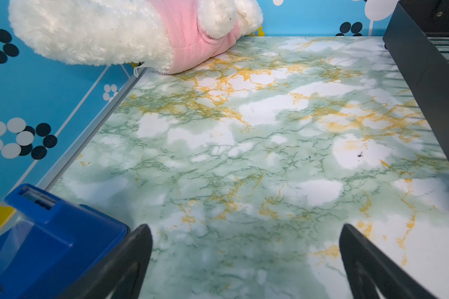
sideways and up-down end effector shift to the dish rack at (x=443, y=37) ... right 316 mm, up 67 mm
depth reading for the dish rack ... 301 mm
